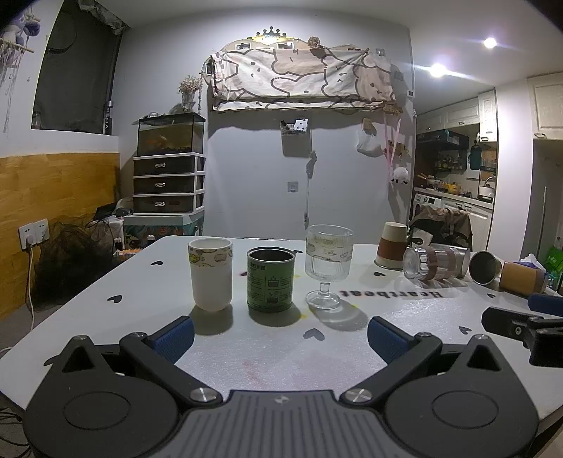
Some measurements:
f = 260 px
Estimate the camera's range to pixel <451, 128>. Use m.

Close to 2.22 m.

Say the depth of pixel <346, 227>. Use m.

I'd say 1.38 m.

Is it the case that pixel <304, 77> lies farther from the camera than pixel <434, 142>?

no

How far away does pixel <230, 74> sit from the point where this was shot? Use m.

Around 1.09 m.

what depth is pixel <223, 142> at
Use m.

Roughly 1.25 m from the viewpoint.

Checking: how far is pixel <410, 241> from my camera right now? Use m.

Pixel <410, 241> sits about 1.39 m away.

